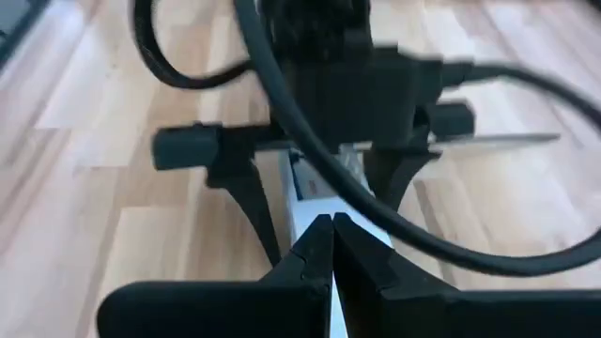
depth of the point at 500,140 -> 290 millimetres, roughly.
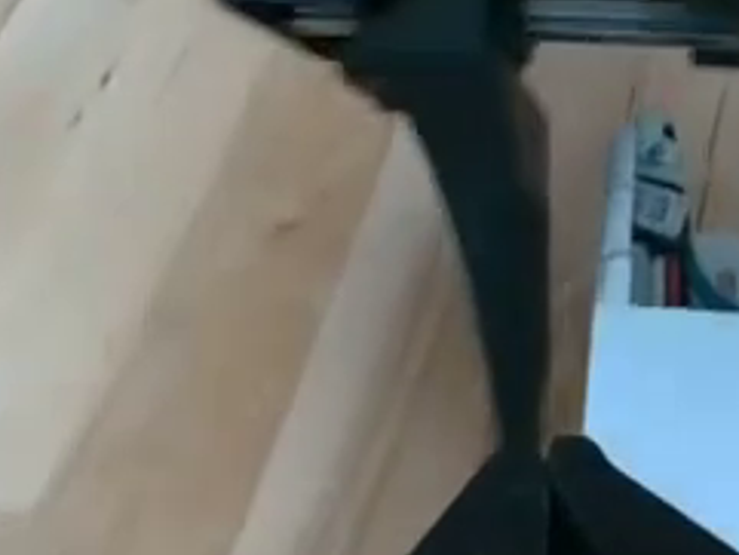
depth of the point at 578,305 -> 217 millimetres, roughly.
